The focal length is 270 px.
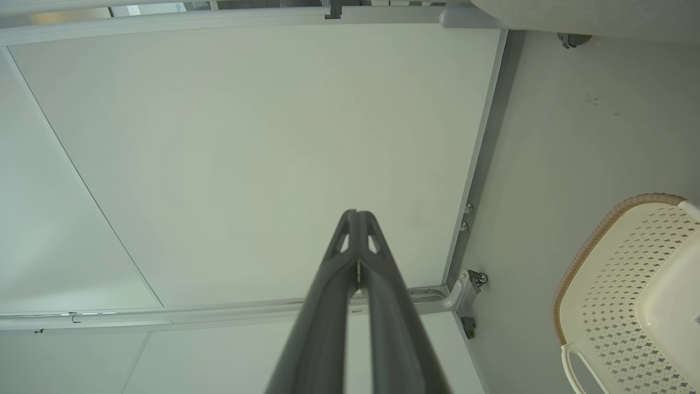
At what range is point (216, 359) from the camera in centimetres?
87.0

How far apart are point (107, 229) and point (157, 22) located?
2.153 ft

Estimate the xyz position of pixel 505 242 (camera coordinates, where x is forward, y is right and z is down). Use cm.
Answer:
(79.1, 46.7, 13.7)

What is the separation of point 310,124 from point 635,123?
653mm

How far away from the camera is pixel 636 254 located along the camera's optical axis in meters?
0.360

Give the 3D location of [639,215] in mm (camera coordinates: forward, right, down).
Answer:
(316, 360, 23)

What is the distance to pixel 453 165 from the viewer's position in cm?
81.9

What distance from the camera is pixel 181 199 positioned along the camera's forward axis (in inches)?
31.65

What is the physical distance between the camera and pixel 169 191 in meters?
0.787

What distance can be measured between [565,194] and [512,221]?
199 millimetres

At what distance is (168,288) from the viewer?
3.255 ft

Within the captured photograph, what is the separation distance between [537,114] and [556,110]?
0.057 metres

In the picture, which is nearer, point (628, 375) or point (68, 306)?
point (628, 375)

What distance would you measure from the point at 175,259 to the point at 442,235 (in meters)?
0.946

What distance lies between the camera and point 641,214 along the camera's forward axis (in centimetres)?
31.4

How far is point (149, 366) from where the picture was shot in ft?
2.804

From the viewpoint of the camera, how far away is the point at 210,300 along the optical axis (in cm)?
104.3

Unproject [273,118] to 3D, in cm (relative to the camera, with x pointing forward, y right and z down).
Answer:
(70.8, -19.8, -20.7)

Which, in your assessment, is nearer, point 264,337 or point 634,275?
point 634,275

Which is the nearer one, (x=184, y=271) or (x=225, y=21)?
(x=225, y=21)

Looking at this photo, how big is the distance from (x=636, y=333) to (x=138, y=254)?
1.271 m

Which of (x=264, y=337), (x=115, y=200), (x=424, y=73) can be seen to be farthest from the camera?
(x=264, y=337)

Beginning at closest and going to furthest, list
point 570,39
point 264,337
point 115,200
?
point 570,39
point 115,200
point 264,337
